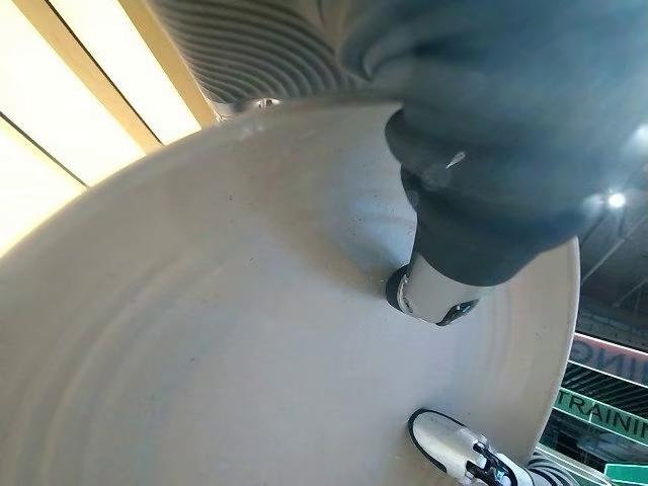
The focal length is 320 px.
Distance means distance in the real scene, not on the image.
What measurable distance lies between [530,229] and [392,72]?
40 millimetres

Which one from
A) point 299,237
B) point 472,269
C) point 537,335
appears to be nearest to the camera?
point 472,269

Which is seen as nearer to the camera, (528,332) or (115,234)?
(115,234)

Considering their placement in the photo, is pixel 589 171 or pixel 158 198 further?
pixel 158 198

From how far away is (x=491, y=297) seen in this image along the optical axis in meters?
0.13

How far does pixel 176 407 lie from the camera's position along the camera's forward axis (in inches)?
4.48

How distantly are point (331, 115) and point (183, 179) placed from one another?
0.04m

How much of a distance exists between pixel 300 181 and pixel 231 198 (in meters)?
0.02

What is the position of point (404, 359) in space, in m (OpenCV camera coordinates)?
(0.032, 0.043, 0.140)

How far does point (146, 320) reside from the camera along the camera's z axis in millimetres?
99

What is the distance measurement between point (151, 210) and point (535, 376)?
0.17 metres

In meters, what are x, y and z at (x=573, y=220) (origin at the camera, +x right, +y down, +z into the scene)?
(0.046, -0.008, 0.060)

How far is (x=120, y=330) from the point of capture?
0.310 feet

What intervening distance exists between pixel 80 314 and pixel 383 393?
0.386ft

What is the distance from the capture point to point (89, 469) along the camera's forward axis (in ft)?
0.32

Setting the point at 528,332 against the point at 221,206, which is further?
the point at 528,332

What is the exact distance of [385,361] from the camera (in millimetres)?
138

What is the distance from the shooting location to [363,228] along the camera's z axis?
10.7 centimetres

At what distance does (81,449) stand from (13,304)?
0.05 metres

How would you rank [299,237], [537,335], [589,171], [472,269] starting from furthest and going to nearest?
[537,335] > [299,237] > [472,269] > [589,171]

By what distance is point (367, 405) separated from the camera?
5.72 inches

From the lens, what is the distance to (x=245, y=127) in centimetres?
7.0

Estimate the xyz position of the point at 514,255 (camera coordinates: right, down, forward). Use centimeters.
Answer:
(4.1, -0.1, 7.1)
